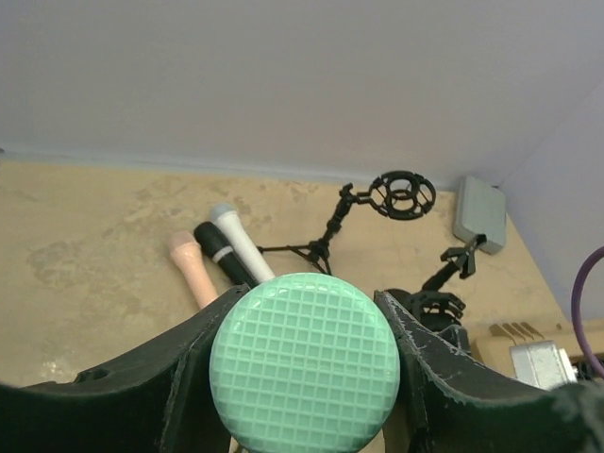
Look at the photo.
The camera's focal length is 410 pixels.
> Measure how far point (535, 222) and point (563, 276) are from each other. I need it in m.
0.152 m
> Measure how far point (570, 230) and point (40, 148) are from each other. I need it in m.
1.102 m
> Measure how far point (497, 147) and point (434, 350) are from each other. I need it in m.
1.004 m
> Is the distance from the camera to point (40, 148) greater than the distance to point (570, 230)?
Nope
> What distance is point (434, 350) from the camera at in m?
0.087 m
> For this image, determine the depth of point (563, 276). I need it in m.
0.902 m
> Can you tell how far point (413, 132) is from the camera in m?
0.869 m
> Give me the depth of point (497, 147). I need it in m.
0.957 m
